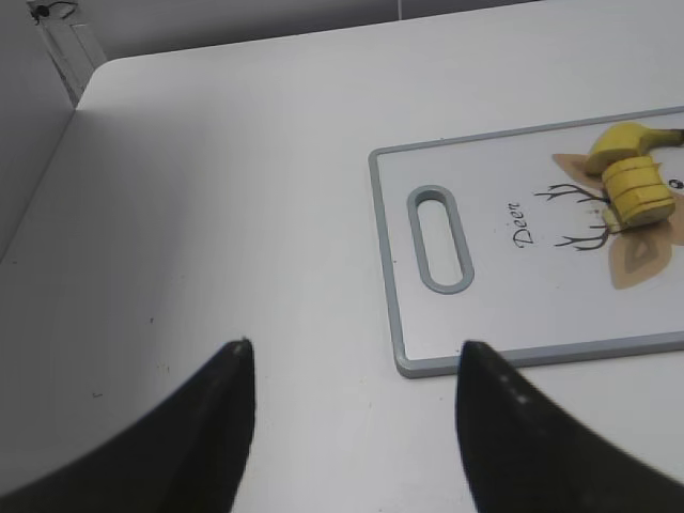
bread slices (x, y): not in view
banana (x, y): (626,139)
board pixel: (481,310)
